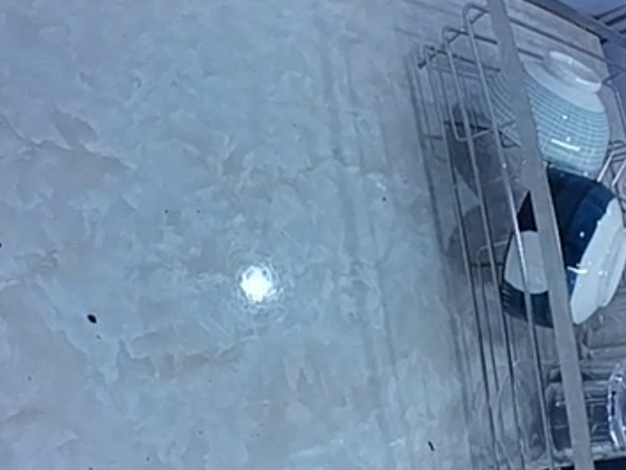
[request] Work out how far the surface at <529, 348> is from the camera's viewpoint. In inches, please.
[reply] 19.6 inches.
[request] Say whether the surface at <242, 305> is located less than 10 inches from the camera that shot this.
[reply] Nope.
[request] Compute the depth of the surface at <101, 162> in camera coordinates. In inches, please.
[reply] 12.5 inches.
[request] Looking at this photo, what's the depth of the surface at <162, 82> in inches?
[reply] 13.8 inches.
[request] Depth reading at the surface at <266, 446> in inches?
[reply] 13.3 inches.
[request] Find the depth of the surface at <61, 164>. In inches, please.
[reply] 12.0 inches.
